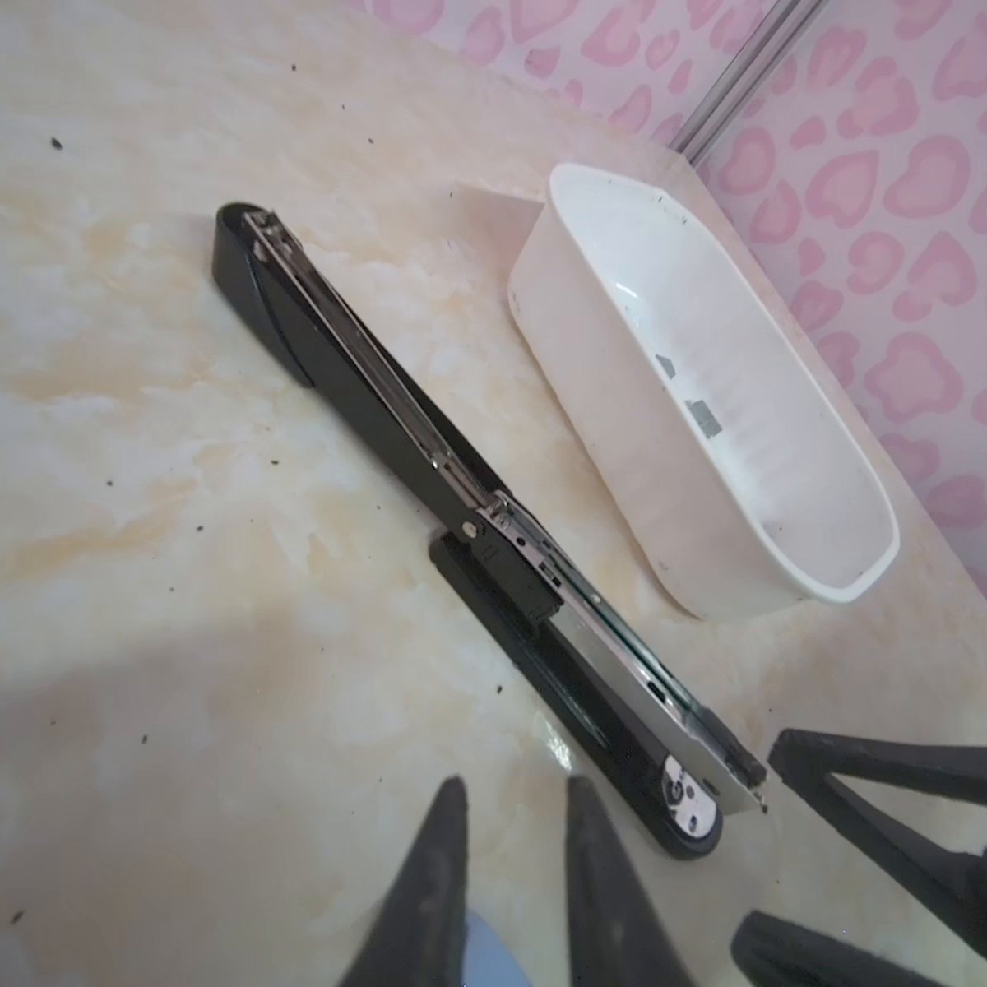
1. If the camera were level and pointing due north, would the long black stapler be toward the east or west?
East
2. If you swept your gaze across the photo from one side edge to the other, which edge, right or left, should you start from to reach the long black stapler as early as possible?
Right
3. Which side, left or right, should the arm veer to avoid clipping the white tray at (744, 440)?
Left
